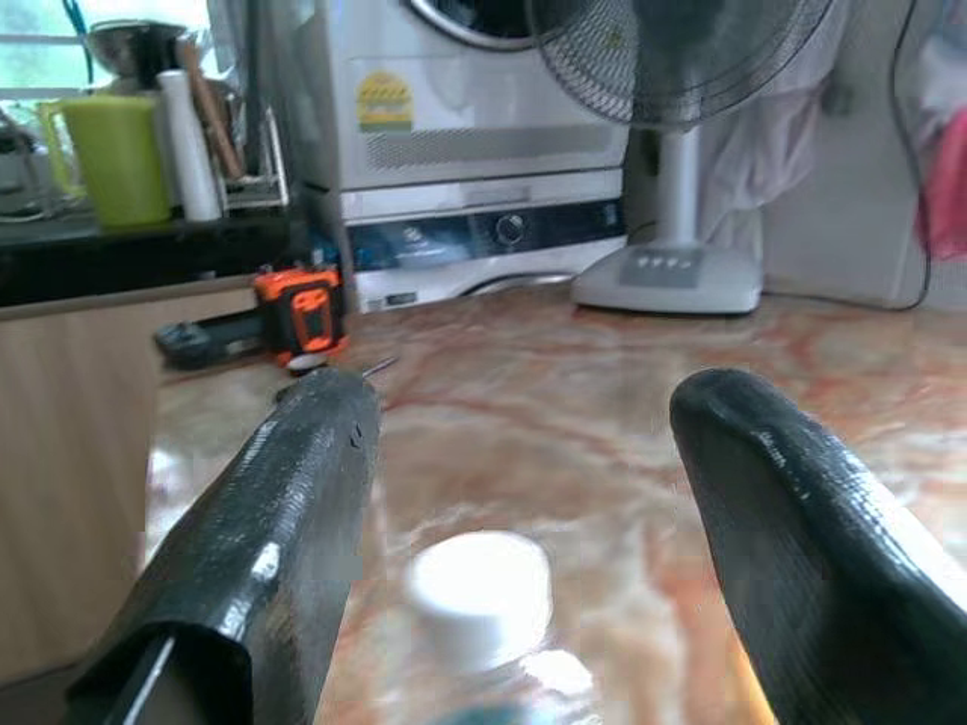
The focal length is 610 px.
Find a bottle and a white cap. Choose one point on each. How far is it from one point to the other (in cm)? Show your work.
Bottle: pixel (485, 665), depth ≈ 13.5 cm
White cap: pixel (478, 588), depth ≈ 13.4 cm
Difference in the image plane ≈ 1.8 cm
Depth difference = 13.5 - 13.4 = 0.1 cm
Distance = sqrt(difference in the image plane^2 + depth difference^2) = sqrt(1.8^2 + 0.1^2) = 1.8 cm
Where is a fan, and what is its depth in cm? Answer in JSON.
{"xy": [653, 64], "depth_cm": 70.7}
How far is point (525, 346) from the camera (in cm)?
66.0
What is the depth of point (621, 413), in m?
0.50
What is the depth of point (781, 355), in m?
0.60
